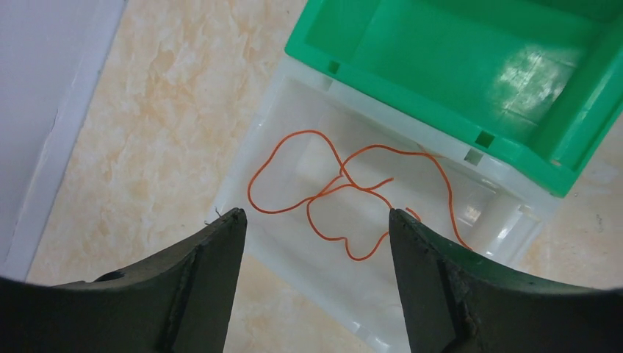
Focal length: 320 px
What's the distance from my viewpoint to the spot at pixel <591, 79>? Along the camera's viewing axis, the spot at pixel <591, 79> is 17.3 cm out.
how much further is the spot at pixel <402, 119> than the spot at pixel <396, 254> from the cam Subtracting the depth of the spot at pixel <396, 254> from that of the spot at pixel <402, 119> gives 3.5 cm.
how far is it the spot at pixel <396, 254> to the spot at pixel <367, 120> The spot at pixel <396, 254> and the spot at pixel <367, 120> sit about 9.5 cm from each other.
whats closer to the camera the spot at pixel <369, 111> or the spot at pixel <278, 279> When the spot at pixel <369, 111> and the spot at pixel <278, 279> are compared by distance to the camera, the closer is the spot at pixel <369, 111>.
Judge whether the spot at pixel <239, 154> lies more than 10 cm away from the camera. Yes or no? yes
